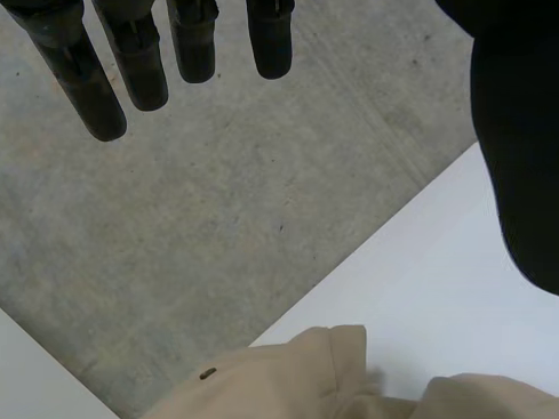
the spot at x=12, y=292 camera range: 23.9 in
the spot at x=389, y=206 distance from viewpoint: 26.7 in
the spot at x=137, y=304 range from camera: 24.9 in
